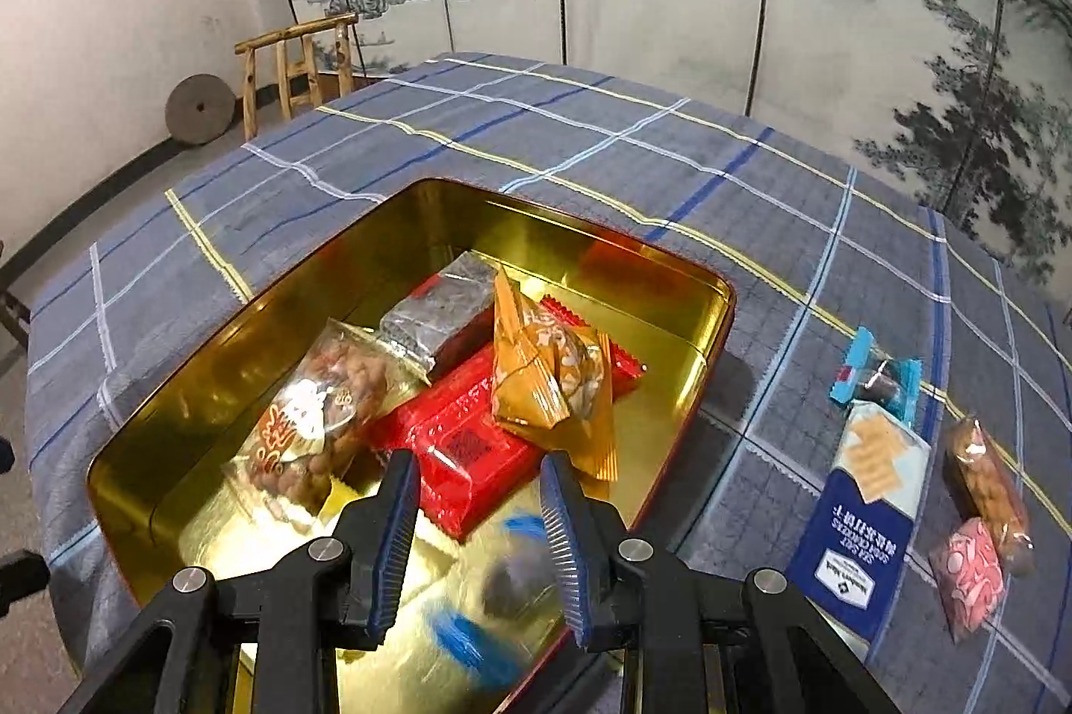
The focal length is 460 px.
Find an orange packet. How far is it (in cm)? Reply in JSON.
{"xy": [551, 380], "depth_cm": 14.9}
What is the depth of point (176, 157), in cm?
235.5
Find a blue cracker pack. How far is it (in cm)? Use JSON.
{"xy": [837, 576], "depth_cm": 11.5}
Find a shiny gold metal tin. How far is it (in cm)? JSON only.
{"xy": [166, 509], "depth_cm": 17.2}
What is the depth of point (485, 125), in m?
0.400
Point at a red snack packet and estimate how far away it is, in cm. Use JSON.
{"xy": [472, 462], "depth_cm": 16.9}
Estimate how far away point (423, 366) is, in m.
0.187
